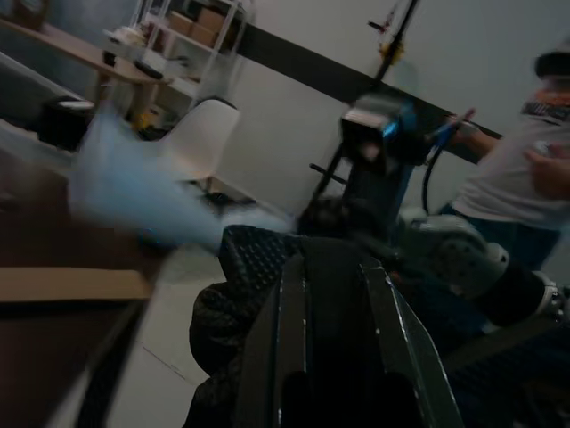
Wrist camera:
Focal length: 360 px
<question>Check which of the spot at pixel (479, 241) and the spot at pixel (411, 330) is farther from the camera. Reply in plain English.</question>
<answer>As for the spot at pixel (479, 241) and the spot at pixel (411, 330), the farther away is the spot at pixel (479, 241).</answer>
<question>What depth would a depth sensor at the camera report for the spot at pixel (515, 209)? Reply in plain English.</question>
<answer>The spot at pixel (515, 209) sits 98.6 cm from the camera.</answer>
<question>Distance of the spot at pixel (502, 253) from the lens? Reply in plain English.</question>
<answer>Looking through the camera, the spot at pixel (502, 253) is about 32.8 cm away.</answer>
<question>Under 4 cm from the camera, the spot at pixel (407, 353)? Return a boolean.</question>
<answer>False</answer>
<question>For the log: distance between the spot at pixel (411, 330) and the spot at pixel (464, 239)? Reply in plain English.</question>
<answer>The segment joining the spot at pixel (411, 330) and the spot at pixel (464, 239) has a length of 27.7 cm.</answer>
